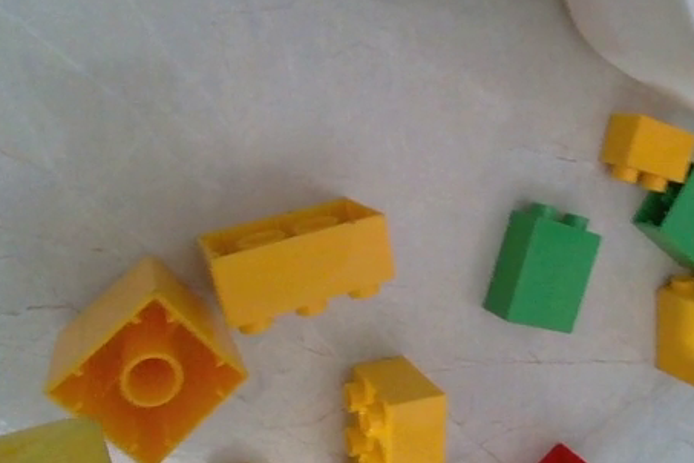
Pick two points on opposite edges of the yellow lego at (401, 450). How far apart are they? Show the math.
Real size ≈ 3.2 cm
Edge pixels: (348, 450), (443, 450)
Apparent size = 443 - 348 = 95 px
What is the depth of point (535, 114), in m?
0.217
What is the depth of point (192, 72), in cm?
16.8
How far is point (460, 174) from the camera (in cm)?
20.9
